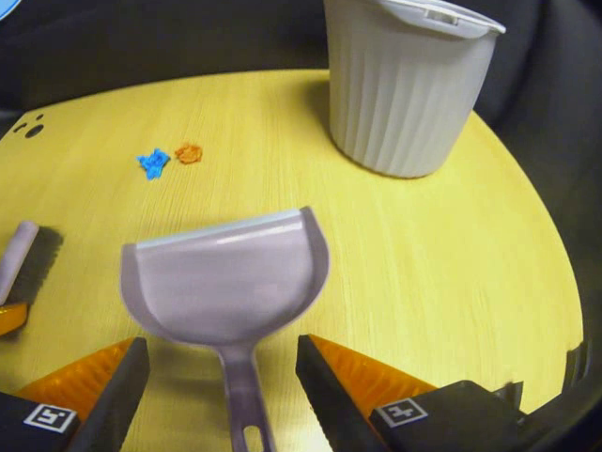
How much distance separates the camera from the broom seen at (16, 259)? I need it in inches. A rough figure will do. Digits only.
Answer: 8
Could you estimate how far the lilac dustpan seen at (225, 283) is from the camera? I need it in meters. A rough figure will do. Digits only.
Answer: 0.26
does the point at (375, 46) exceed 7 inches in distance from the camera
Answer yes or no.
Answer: Yes
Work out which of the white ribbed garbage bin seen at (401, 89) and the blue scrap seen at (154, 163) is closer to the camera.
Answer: white ribbed garbage bin
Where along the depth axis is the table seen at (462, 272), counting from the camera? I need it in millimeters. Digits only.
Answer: 280
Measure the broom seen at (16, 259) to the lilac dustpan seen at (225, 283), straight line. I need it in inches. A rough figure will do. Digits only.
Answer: 9
